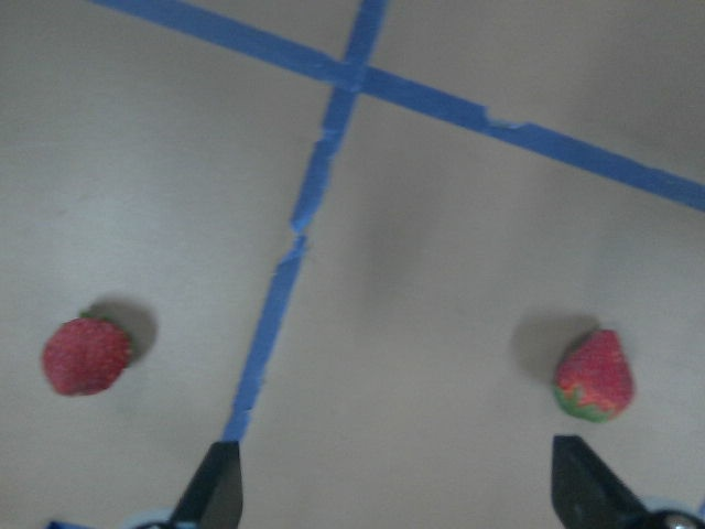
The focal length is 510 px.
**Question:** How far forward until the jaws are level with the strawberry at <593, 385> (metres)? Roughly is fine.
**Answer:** 0.05

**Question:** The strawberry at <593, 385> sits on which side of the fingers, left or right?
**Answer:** right

